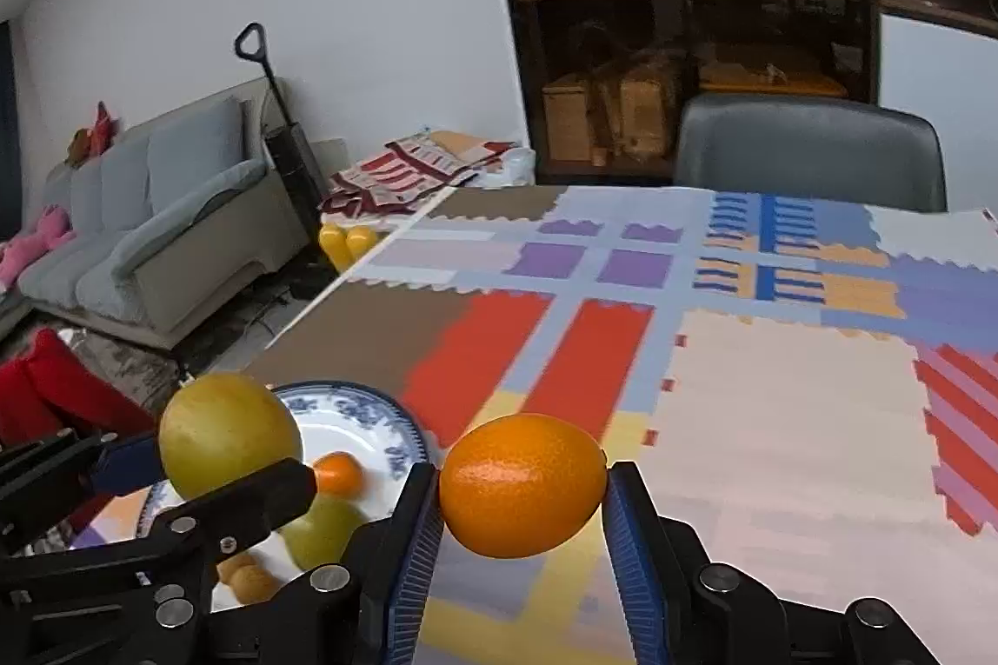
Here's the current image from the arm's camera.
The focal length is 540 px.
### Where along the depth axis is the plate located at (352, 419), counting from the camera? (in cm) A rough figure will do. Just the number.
35

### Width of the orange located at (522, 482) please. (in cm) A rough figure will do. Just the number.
3

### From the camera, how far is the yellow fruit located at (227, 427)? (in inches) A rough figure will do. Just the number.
6

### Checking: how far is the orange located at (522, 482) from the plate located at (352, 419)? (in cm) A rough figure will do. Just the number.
28

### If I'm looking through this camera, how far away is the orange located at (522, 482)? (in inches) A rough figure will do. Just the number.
4

